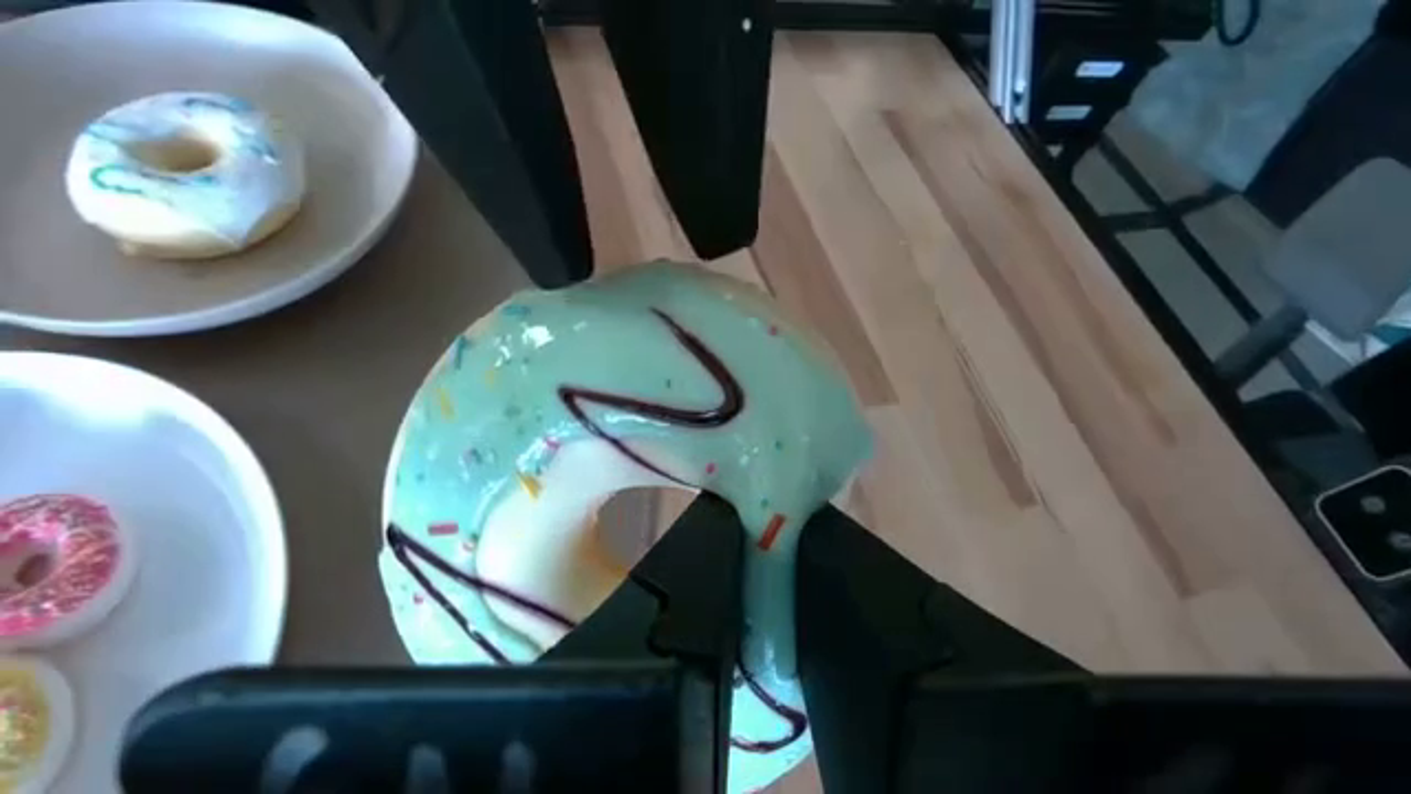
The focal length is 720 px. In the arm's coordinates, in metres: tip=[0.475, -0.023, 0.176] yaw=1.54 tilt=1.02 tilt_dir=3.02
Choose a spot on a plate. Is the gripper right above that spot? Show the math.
Plate: at (91, 56)
Where the gripper would land: (776, 529)
Error right in the image ≈ -0.294 m
Error up in the image ≈ 0.288 m
Image right, in the arm's axes = (cos(yaw), sin(yaw)) = (cos(1.54), sin(1.54)) = (0.031, 1.000)
Image up, in the arm's axes = (-sin(yaw), cos(yaw)) = (-1.000, 0.031)
Move = error right × image right + error up × image up = -0.294 × (0.031, 1.000) + 0.288 × (-1.000, 0.031) = (-0.297, -0.285) m
Target = tip + move = (0.475, -0.023) + (-0.297, -0.285) = (0.178, -0.308) m
Length of the move = √((-0.297)² + (-0.285)²) = 0.412 m
Lined up (within 0.02 m)? 0.412 ≥ 0.02, so no
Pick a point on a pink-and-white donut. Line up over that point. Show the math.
Pink-and-white donut: at (67, 548)
Where the gripper would land: (776, 529)
Error right in the image ≈ -0.194 m
Error up in the image ≈ 0.049 m, after correcting for the viewing angle (in raw pixels, the point is below the landing spot)
Image right, in the arm's axes = (cos(yaw), sin(yaw)) = (cos(1.54), sin(1.54)) = (0.031, 1.000)
Image up, in the arm's axes = (-sin(yaw), cos(yaw)) = (-1.000, 0.031)
Move = error right × image right + error up × image up = -0.194 × (0.031, 1.000) + 0.049 × (-1.000, 0.031) = (-0.055, -0.192) m
Target = tip + move = (0.475, -0.023) + (-0.055, -0.192) = (0.420, -0.215) m
Length of the move = √((-0.055)² + (-0.192)²) = 0.200 m
Lined up already (within 0.02 m)? 0.200 ≥ 0.02, so no
